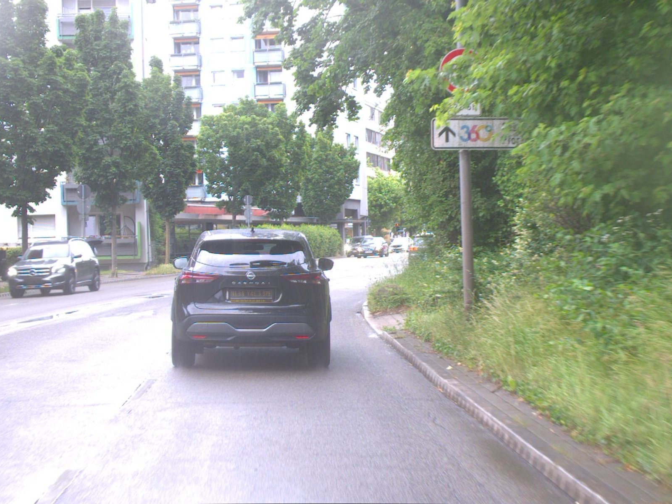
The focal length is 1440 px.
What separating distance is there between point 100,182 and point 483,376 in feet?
155

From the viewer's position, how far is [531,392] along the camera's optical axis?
1247 centimetres

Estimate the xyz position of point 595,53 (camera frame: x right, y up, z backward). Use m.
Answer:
(2.51, 1.91, -13.96)

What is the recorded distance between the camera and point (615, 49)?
46.2ft

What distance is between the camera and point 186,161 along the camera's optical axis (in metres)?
68.9

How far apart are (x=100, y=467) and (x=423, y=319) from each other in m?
12.1

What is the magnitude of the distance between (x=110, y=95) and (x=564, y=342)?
49.2 metres

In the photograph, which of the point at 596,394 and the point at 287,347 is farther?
the point at 287,347

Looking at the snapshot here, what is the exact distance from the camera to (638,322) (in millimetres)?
11238

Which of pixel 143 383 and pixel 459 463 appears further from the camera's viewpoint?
pixel 143 383

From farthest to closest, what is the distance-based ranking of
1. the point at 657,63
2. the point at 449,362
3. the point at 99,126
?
1. the point at 99,126
2. the point at 449,362
3. the point at 657,63

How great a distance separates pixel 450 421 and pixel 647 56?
13.1ft

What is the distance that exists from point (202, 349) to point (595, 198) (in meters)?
4.47

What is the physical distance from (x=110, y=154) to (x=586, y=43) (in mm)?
47822

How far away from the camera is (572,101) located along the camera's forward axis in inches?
571

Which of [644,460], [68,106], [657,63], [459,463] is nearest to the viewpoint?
[644,460]

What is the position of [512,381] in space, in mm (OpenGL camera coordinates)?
(1628, -1191, -13290)

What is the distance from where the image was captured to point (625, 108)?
45.7 ft

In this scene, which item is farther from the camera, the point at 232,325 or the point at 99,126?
the point at 99,126

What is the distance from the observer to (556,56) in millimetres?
14910

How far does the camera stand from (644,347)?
10.4 metres

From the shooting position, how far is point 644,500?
26.2ft

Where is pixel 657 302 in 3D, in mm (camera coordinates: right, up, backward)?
(2556, -395, -11464)
